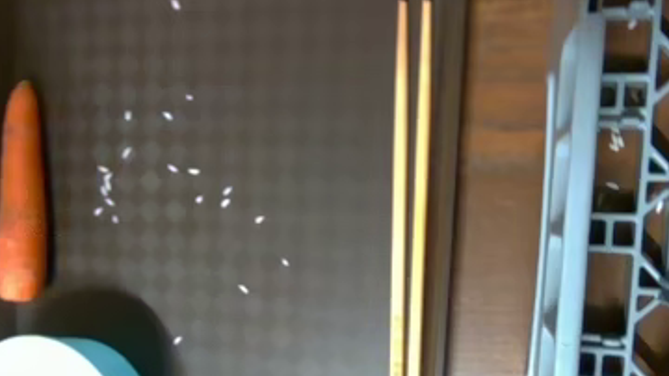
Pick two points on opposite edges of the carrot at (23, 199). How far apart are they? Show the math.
Real span: about 13.5 cm
Edge pixels: (17, 302), (30, 85)
Apparent span = sqrt((30 - 17)^2 + (302 - 85)^2) = 217 px
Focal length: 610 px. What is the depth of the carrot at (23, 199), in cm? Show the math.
Depth = focal length * real span / apparent span = 610 * 13.5 / 217 = 37.9 cm
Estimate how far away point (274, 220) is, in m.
0.351
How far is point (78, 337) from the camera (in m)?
0.390
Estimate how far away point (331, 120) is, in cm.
33.7
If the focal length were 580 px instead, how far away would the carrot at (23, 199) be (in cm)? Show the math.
Depth = focal length * real span / apparent span = 580 * 13.5 / 217 = 36.1 cm
